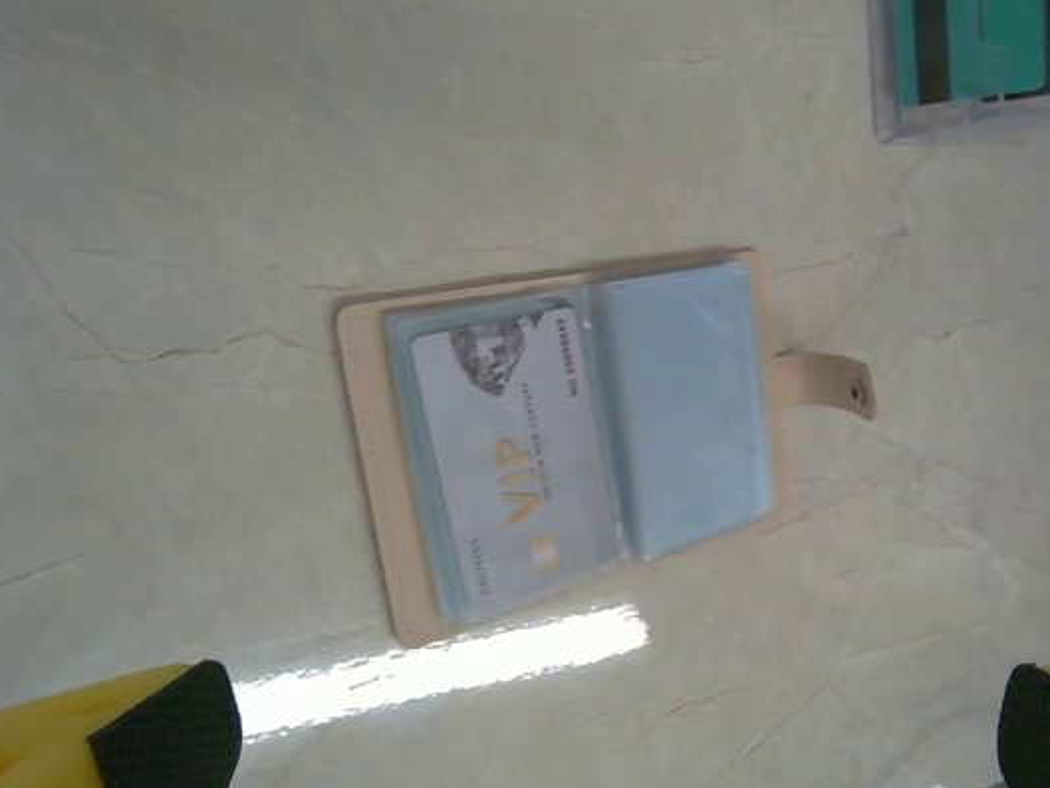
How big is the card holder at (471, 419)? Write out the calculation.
True size ≈ 17.7 cm
Edges: (365, 478), (870, 379)
Size in pixels = √((870 − 365)² + (478 − 379)²) = 515 px
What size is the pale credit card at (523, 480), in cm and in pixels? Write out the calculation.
True size ≈ 8.7 cm
Edges: (491, 323), (547, 591)
Size in pixels = √((547 − 491)² + (591 − 323)²) = 274 px
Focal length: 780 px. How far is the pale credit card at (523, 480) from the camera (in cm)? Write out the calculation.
Depth = focal length × true size / size in pixels = 780 × 8.7 / 274 = 24.8 cm
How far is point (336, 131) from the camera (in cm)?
21.8
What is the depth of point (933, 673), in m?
0.375
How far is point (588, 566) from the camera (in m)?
0.259
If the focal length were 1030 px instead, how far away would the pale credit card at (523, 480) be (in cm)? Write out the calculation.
Depth = focal length × true size / size in pixels = 1030 × 8.7 / 274 = 32.7 cm
